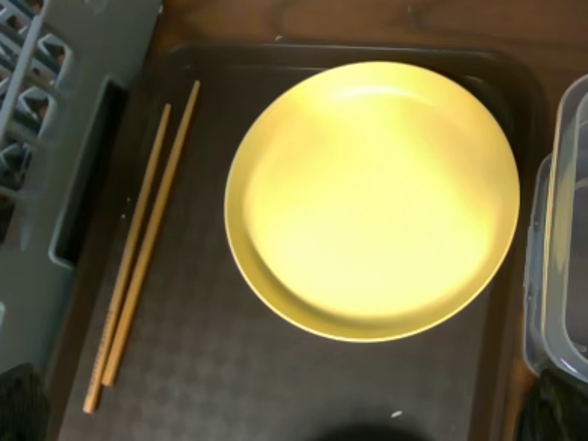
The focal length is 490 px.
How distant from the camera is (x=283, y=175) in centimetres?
34.9

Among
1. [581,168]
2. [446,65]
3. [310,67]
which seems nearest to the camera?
[581,168]

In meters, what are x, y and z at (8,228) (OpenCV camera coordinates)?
(-0.191, 0.006, 0.322)

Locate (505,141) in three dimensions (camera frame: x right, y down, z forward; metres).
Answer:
(0.128, -0.048, 0.301)

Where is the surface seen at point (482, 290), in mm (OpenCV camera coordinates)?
(113, 42, 295)

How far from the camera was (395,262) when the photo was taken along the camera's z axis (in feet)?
1.027

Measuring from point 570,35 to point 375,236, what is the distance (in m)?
0.185

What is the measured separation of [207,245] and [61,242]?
0.111 meters

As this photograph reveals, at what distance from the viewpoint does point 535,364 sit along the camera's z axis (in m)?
0.273

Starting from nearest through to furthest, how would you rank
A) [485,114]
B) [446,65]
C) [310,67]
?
[485,114] < [446,65] < [310,67]

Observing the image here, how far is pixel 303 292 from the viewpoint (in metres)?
0.323

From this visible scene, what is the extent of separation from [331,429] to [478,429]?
0.085 metres

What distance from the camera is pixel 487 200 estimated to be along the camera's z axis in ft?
1.002

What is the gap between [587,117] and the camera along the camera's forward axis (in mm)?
221

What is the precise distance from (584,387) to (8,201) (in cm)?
34.2

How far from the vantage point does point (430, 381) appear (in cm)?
29.1

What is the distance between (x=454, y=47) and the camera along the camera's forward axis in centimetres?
34.6

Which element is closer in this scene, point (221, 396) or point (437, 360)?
point (437, 360)

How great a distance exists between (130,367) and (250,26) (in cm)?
27.9

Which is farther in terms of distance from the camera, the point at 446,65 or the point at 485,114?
the point at 446,65

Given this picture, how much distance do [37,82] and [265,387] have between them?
25.4 centimetres

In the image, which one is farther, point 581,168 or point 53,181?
point 53,181

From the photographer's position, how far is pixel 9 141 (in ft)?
1.041
